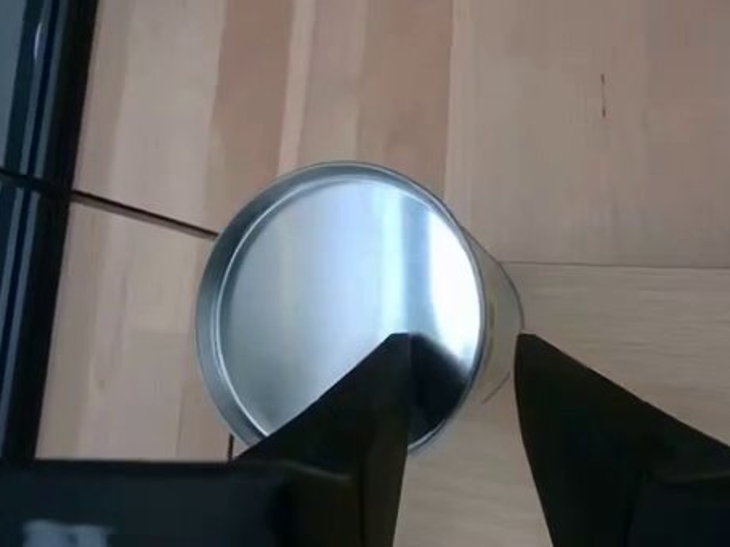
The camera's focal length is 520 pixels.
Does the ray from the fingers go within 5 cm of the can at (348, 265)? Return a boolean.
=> True
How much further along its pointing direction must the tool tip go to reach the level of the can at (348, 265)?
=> 1.4 cm.
